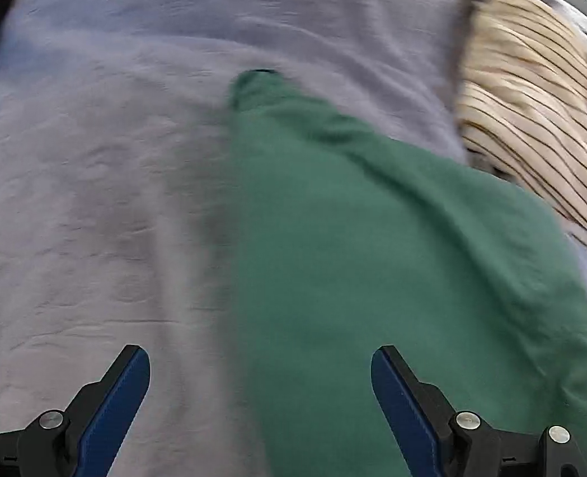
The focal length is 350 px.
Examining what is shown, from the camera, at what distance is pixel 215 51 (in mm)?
323

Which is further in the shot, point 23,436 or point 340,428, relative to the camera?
point 340,428

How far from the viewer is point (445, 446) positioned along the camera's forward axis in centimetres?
6.4

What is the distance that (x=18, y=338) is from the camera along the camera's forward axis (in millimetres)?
138

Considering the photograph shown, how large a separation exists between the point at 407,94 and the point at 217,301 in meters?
0.299

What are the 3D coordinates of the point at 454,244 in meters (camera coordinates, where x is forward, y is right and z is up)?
(0.184, 0.093, -0.002)

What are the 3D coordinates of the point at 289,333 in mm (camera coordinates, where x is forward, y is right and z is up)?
(151, -2, -42)

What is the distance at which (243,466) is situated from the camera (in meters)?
0.138

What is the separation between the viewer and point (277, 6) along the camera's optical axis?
35.0cm

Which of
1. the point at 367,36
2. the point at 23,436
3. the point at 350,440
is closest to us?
the point at 23,436

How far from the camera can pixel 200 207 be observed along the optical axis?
0.208 meters

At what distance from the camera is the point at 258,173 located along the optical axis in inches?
7.59

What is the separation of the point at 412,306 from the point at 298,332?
0.199ft

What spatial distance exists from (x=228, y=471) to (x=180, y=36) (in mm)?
409

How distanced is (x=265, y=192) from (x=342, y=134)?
63 millimetres

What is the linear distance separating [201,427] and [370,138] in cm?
18.9

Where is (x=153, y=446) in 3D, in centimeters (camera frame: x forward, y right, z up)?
(13.3, -6.5, -10.0)

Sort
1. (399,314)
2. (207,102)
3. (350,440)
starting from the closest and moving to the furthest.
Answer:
1. (350,440)
2. (399,314)
3. (207,102)

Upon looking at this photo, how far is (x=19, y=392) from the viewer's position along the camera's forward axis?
0.124 meters

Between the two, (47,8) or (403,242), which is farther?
(47,8)

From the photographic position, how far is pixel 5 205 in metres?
0.175

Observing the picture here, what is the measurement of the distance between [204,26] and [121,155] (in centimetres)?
22.5

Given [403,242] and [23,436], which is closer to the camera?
[23,436]
